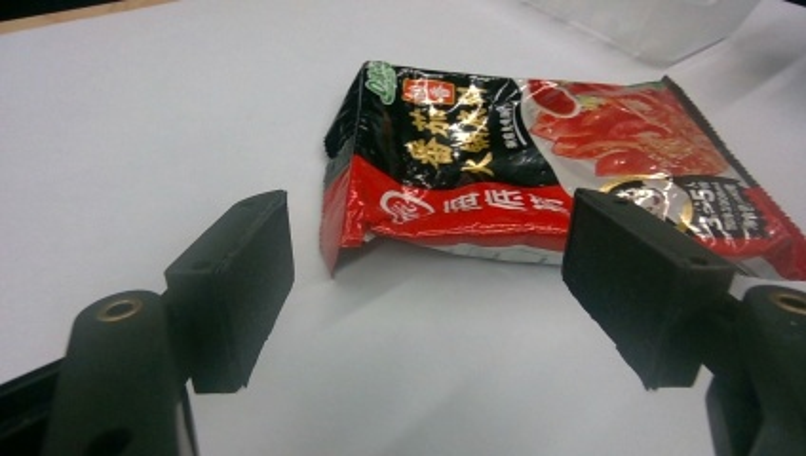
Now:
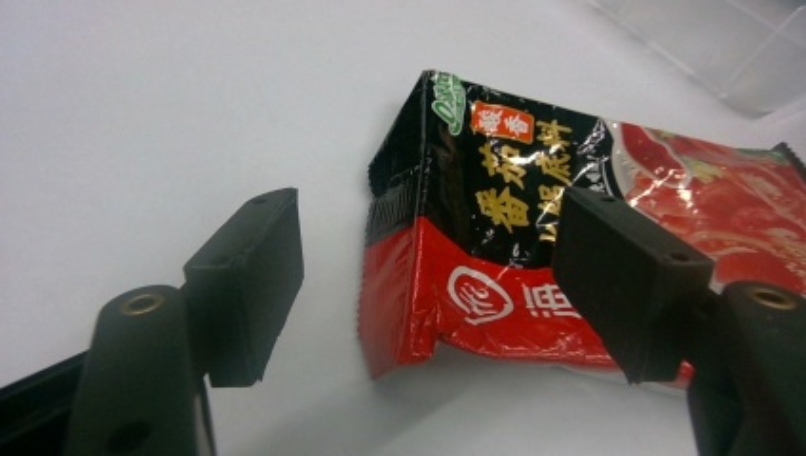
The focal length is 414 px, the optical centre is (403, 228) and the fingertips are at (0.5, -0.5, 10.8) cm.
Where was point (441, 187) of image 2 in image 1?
[375, 139]
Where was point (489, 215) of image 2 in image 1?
[418, 158]
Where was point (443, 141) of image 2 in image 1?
[377, 108]
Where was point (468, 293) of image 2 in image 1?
[399, 208]
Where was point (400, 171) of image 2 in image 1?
[344, 135]
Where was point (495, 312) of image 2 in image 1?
[417, 215]
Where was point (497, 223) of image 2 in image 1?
[424, 162]
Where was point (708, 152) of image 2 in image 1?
[600, 91]
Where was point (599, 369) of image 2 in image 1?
[498, 242]
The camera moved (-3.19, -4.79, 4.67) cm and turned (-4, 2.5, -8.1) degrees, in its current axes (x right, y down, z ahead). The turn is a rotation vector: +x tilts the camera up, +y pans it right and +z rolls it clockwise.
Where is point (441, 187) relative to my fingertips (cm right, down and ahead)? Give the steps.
In image 1: (375, 139)
Lens distortion: small
Without the rotation = (375, 139) rotated by (4, -2.5, 8.1) degrees = (371, 104)
Parallax in y = 104 - 187 = -83 px
Pixels from centre = 104 - 228 = -124 px
Depth = (focal length * move down - pixels from centre * move ahead) / parallax = (414 * (-4.79) - (-124) * 4.67) / (-83) = (-1983.06 - (-579.08)) / (-83) = -1403.98 / (-83) = 16.9 cm
Right of the camera = (x - centre x) * depth / focal length = (441 - 403) * 16.9 / 414 = 1.6 cm
Down from the camera = (y - centre y) * depth / focal length = (187 - 228) * 16.9 / 414 = -1.7 cm
From the fingertips = (right, down, depth) - fingertips = (1.6, -1.7, 16.9) - (0.5, -0.5, 10.8) = (1.1, -1.2, 6.1) cm
Would closing now pinch that exact spot? no
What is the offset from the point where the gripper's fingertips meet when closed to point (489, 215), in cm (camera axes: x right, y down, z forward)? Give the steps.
In image 1: (418, 158)
Lens distortion: small
Without the rotation = (418, 158) rotated by (4, -2.5, 8.1) degrees = (412, 130)
Parallax in y = 130 - 215 = -85 px
Pixels from centre = 130 - 228 = -98 px
Depth = (focal length * move down - pixels from centre * move ahead) / parallax = (414 * (-4.79) - (-98) * 4.67) / (-85) = (-1983.06 - (-457.66)) / (-85) = -1525.4 / (-85) = 17.9 cm
Right of the camera = (x - centre x) * depth / focal length = (489 - 403) * 17.9 / 414 = 3.7 cm
Down from the camera = (y - centre y) * depth / focal length = (215 - 228) * 17.9 / 414 = -0.6 cm
From the fingertips = (right, down, depth) - fingertips = (3.7, -0.6, 17.9) - (0.5, -0.5, 10.8) = (3.2, -0.1, 7.1) cm
Would closing now pinch that exact spot? no
